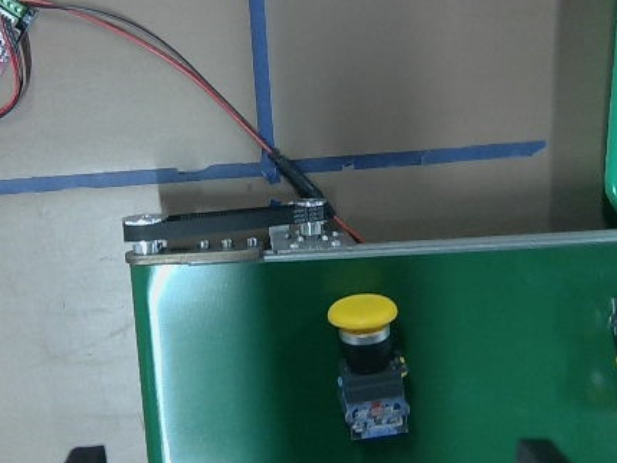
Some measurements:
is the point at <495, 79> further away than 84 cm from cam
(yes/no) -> No
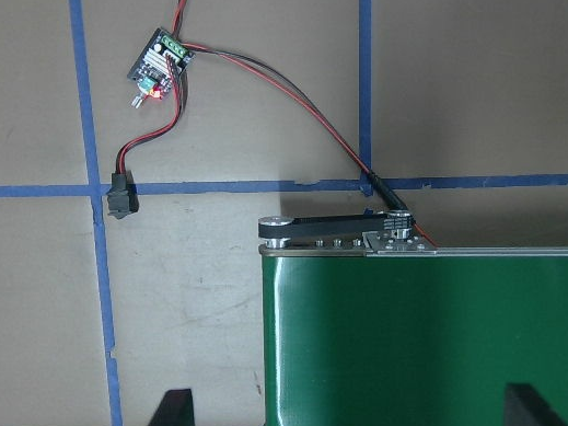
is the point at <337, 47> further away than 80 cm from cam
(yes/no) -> No
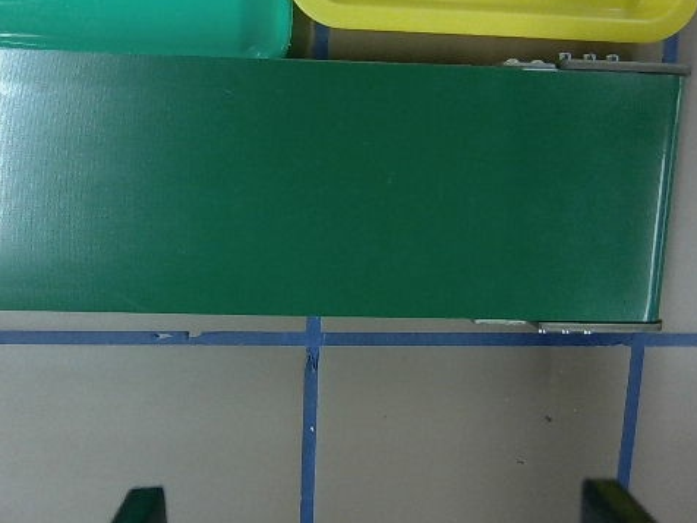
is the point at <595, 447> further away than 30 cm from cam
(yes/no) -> Yes
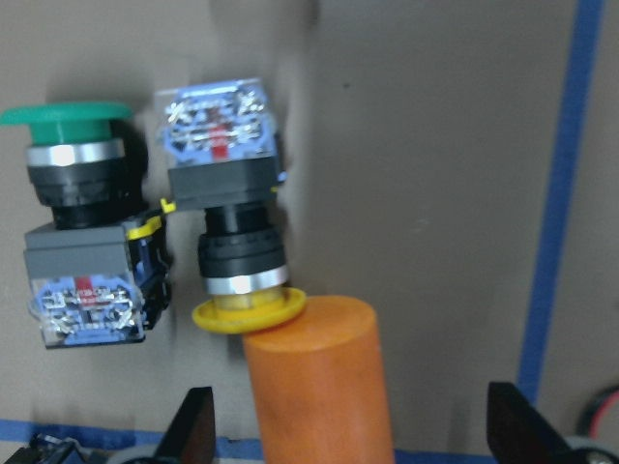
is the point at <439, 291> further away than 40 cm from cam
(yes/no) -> No
